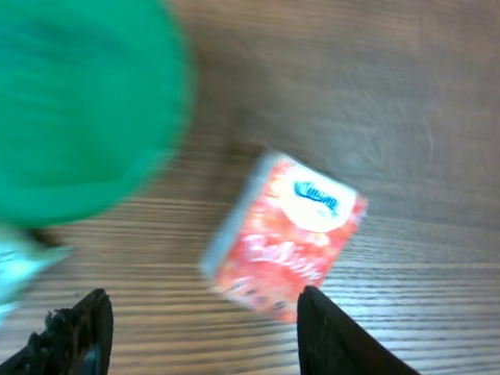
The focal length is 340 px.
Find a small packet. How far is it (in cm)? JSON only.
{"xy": [297, 214], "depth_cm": 14.1}
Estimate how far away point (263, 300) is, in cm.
14.7
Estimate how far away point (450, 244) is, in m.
0.199
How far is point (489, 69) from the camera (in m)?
0.173
